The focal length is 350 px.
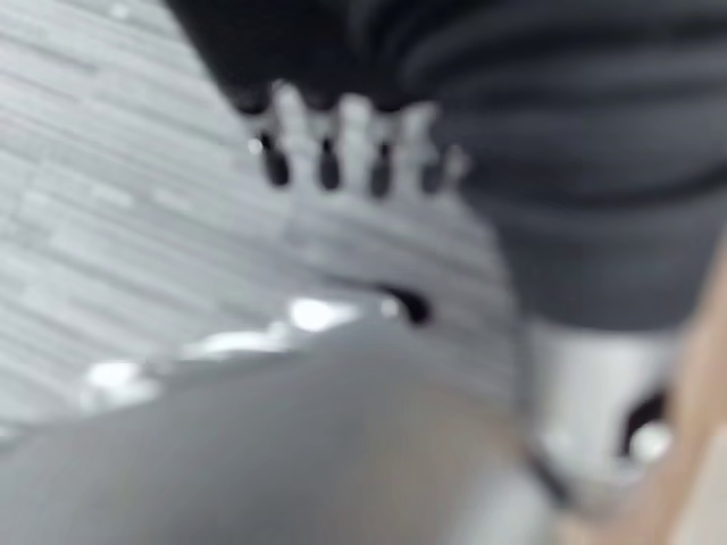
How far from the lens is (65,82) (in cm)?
57.7

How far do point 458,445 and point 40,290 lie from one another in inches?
27.93

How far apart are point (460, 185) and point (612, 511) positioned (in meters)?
0.15

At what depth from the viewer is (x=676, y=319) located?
0.11 metres

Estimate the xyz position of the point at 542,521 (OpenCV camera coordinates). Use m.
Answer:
(0.063, 0.085, 0.132)

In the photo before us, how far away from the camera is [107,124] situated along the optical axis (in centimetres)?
57.6

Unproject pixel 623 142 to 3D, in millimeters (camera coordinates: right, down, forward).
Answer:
(53, -32, 75)

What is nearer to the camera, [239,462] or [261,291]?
[239,462]

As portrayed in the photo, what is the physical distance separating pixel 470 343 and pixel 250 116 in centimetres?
51.3

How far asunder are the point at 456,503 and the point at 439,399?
0.05 meters

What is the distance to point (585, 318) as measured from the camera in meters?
0.11

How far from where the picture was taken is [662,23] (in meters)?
0.06

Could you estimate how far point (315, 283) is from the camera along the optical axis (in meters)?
0.57

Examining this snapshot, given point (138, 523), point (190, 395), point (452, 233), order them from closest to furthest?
point (138, 523)
point (190, 395)
point (452, 233)

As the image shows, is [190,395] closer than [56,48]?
Yes

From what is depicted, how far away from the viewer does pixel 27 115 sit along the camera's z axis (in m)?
0.57

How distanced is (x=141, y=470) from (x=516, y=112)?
0.16 m

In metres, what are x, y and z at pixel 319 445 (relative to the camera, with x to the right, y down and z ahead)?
(-0.021, 0.061, 0.143)

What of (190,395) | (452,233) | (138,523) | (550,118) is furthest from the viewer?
(452,233)

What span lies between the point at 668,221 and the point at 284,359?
165 mm

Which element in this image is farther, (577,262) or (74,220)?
(74,220)

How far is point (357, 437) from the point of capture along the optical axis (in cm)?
14.7

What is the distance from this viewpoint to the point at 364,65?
0.274ft
